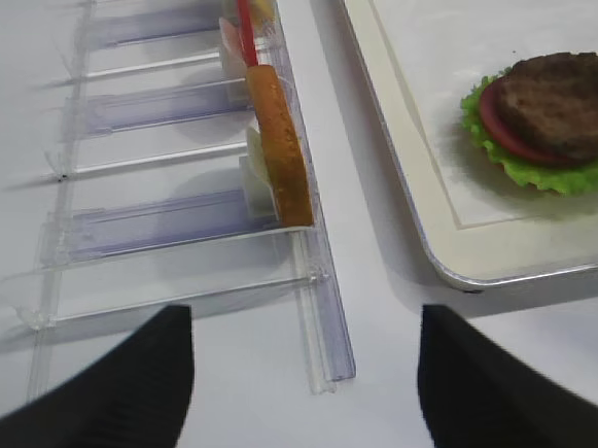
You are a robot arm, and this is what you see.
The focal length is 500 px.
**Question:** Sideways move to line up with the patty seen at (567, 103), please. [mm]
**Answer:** 183 millimeters to the right

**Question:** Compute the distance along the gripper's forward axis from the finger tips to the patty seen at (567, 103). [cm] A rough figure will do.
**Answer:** 25 centimeters

